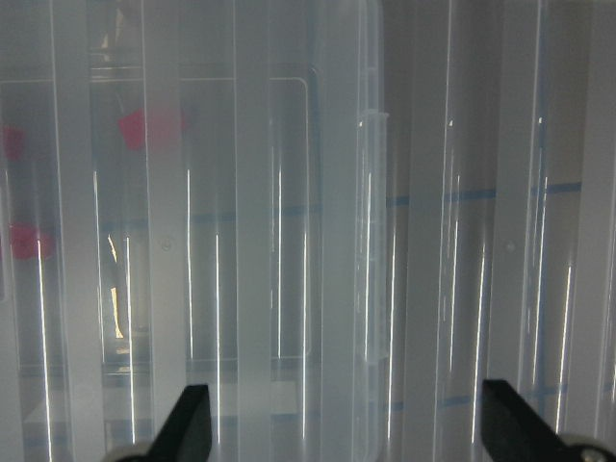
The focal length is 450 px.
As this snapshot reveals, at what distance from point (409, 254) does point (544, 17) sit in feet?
0.609

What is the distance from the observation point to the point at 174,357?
0.323m

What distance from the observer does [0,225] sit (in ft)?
1.017

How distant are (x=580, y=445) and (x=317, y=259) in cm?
22.4

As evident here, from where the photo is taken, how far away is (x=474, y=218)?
1.039 feet

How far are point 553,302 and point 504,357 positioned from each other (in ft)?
0.175

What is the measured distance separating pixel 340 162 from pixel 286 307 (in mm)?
110

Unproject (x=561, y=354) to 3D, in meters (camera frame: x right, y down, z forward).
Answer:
(0.185, 0.091, 0.328)

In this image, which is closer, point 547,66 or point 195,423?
point 195,423

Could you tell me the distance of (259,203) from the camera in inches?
12.33

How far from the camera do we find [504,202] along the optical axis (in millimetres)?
316

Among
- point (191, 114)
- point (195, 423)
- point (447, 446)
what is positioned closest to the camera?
point (195, 423)

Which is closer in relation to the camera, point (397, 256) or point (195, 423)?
point (195, 423)

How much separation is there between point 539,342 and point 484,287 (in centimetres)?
5.9

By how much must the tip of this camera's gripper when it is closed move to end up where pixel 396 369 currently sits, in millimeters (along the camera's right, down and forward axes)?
(51, 43, 168)

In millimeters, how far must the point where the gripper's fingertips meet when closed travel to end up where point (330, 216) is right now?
170

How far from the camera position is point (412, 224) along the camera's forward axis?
317mm

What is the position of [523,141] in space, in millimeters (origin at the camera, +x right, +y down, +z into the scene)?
(148, -62, 312)

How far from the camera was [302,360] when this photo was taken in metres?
0.326

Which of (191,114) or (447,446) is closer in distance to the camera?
(191,114)

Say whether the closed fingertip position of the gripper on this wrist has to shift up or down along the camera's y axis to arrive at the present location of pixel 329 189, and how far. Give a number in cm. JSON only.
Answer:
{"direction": "up", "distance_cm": 8.7}

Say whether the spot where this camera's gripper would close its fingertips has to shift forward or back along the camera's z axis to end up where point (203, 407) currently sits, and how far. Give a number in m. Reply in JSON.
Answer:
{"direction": "back", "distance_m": 0.022}

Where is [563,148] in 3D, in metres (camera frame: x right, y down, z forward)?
(0.177, -0.058, 0.313)

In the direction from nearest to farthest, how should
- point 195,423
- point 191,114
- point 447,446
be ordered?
point 195,423
point 191,114
point 447,446

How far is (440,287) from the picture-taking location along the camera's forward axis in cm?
32.2

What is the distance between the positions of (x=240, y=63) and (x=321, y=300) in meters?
0.174

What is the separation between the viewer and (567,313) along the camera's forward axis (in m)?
0.325
